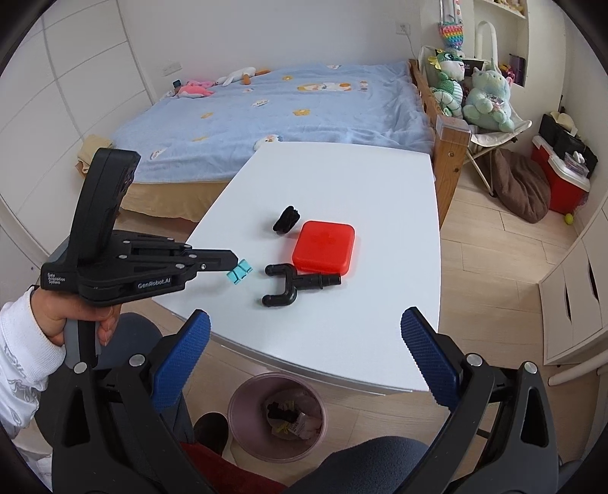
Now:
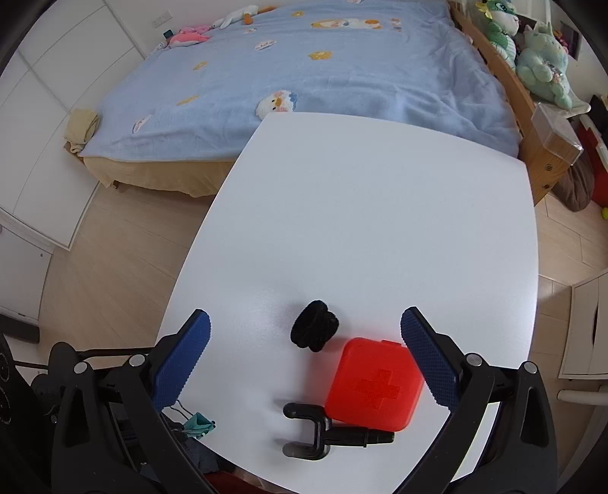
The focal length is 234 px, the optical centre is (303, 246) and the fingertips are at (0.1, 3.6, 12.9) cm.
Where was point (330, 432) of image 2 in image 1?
[296, 279]
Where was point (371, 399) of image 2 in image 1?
[319, 248]
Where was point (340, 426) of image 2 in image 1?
[303, 274]
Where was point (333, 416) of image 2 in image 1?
[297, 267]
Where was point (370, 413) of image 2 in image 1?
[320, 258]
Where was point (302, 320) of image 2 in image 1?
[281, 218]
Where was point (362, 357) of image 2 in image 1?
[313, 227]
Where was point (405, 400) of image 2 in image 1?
[341, 245]
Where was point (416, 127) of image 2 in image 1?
[357, 145]
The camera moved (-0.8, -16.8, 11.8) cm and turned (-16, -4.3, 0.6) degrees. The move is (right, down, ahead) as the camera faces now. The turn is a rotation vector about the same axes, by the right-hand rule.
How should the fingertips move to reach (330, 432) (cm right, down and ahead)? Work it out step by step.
Same point in image 1: (296, 279)
Lens distortion: too large to triangulate
Depth ≈ 12.7 cm
Right of the camera ≈ 1.9 cm
Down from the camera ≈ 13.3 cm
Offset = (right, down, depth) - fingertips = (1.9, 13.3, 12.7) - (0.1, 3.6, 12.9) = (1.8, 9.7, -0.2) cm
Between the fingers? no
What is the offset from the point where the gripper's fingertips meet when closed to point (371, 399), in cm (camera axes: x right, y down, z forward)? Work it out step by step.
Same point in image 1: (319, 248)
Lens distortion: too large to triangulate
Depth ≈ 12.4 cm
Right of the camera ≈ 4.4 cm
Down from the camera ≈ 10.0 cm
Offset = (right, down, depth) - fingertips = (4.4, 10.0, 12.4) - (0.1, 3.6, 12.9) = (4.3, 6.4, -0.5) cm
Between the fingers? no
